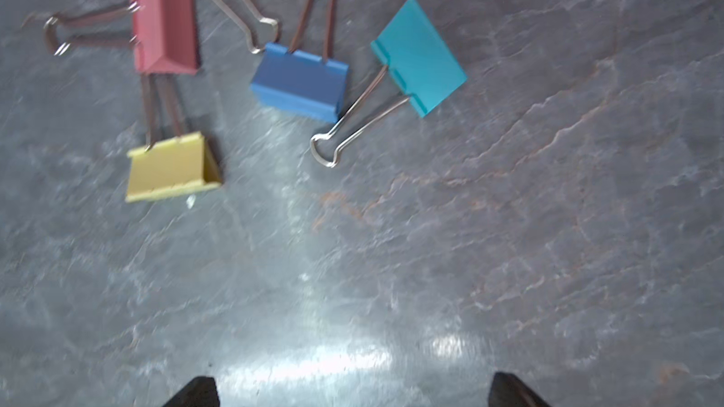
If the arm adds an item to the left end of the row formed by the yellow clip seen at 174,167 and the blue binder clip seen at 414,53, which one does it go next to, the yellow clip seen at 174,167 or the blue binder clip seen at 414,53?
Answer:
The yellow clip
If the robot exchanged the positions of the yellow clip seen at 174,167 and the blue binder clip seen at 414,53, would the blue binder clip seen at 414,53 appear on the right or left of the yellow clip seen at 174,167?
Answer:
Left
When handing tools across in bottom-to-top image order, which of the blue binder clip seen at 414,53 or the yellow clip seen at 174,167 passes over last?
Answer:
The blue binder clip
